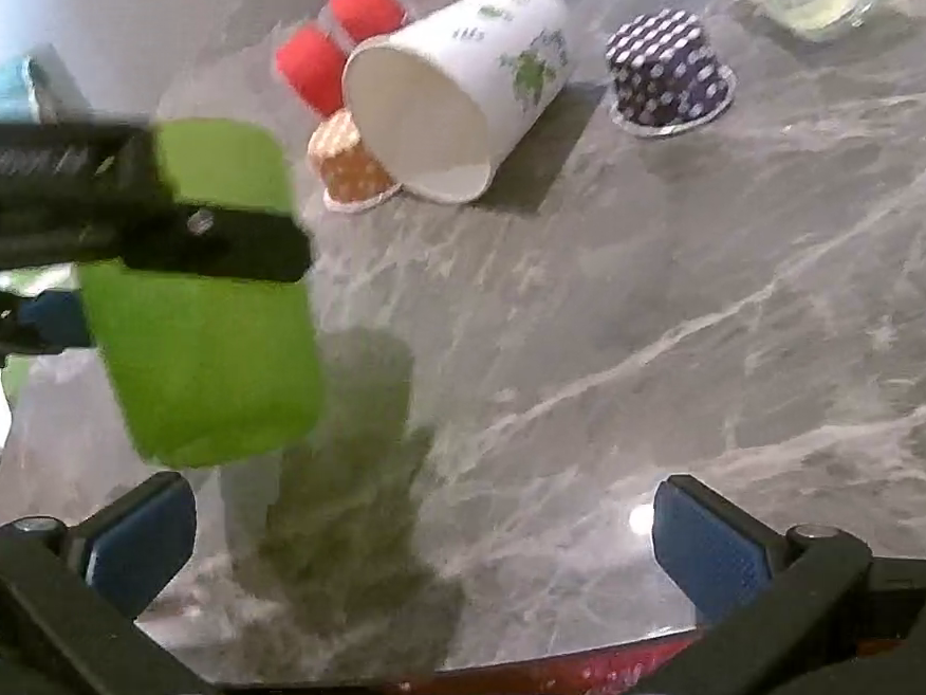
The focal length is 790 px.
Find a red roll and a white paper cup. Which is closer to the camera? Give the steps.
Red roll: at (314, 66), depth ≈ 35.9 cm
White paper cup: at (443, 94), depth ≈ 27.7 cm
Depths: 27.7 < 35.9
Closer to the camera: white paper cup
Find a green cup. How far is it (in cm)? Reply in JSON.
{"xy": [214, 371], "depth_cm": 20.7}
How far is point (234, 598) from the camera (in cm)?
22.3
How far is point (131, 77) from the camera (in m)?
0.912
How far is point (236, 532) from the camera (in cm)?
24.1
